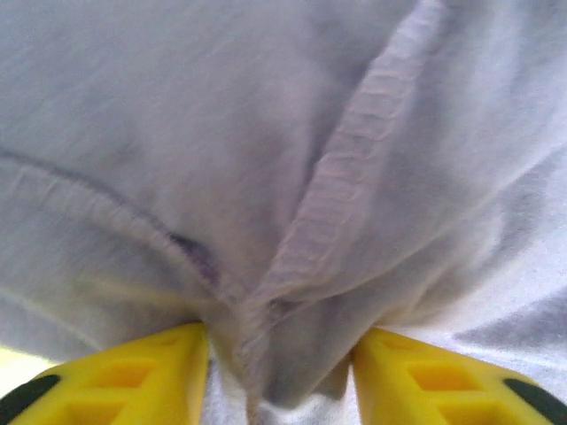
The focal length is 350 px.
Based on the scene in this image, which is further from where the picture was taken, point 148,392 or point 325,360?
point 325,360

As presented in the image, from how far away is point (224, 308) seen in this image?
83mm

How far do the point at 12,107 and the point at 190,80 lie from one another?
4.0 centimetres

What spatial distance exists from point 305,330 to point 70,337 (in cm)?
5.9

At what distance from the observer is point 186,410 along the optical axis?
0.073 m

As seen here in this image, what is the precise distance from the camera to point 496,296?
89mm

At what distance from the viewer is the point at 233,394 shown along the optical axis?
0.092 m

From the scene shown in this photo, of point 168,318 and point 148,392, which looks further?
point 168,318

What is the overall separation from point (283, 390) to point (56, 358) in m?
0.059

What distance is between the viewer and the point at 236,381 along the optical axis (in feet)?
0.293

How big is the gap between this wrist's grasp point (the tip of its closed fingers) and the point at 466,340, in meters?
0.051

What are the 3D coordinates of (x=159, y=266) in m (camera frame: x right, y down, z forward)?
(-0.028, 0.012, 0.083)

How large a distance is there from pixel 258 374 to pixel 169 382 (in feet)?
0.093

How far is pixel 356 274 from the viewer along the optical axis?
0.265 feet

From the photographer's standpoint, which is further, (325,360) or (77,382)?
(325,360)

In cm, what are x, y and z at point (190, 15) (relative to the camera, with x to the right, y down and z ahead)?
(-1.9, -4.4, 7.7)

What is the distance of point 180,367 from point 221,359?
0.068 ft

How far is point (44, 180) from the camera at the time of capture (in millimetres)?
78

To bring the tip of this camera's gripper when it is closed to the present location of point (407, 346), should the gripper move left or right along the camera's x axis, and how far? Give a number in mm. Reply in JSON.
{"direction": "right", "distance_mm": 28}

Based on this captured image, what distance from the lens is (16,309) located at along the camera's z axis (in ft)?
0.273

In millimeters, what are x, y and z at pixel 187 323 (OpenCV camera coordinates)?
(-23, 28, 89)

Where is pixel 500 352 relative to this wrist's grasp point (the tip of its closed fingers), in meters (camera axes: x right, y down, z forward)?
(0.060, 0.004, 0.001)

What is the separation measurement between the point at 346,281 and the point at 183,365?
0.131 ft

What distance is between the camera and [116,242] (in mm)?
82
